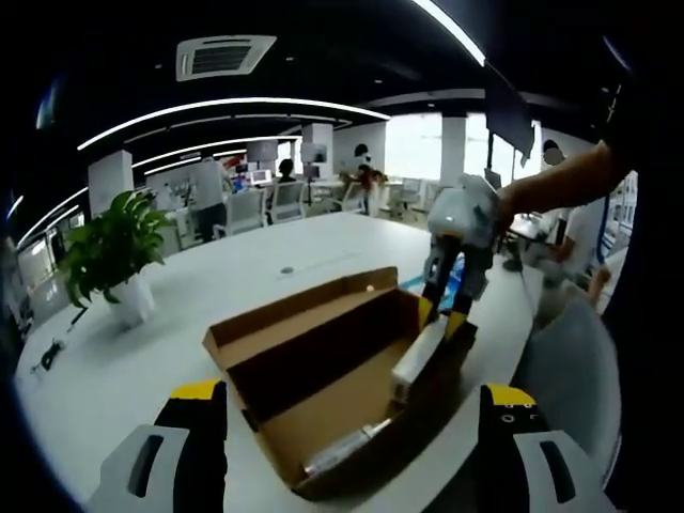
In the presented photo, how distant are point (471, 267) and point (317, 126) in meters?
6.261

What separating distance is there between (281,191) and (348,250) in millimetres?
2045

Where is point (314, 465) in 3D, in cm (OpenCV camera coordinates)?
(-4.0, 18.8, 17.1)

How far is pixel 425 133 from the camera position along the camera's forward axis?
4080mm

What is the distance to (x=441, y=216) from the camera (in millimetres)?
216

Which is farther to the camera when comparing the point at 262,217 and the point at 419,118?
the point at 419,118

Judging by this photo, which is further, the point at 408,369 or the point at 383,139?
the point at 383,139

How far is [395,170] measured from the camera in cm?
491.8

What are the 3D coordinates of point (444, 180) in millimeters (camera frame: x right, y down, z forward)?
(1939, -2159, 4253)

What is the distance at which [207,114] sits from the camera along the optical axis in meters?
2.988

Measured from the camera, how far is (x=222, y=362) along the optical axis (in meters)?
0.232

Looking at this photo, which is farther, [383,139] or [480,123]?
[383,139]

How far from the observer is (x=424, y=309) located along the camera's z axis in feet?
0.939

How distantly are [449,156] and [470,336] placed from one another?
495.4cm

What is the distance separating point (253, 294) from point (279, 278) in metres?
0.097

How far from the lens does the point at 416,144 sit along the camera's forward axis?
4.356m

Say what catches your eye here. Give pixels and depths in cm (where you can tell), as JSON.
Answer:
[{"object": "potted plant", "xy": [111, 250]}, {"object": "white table", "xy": [161, 309], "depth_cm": 44.4}]

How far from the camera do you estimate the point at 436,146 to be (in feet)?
13.374
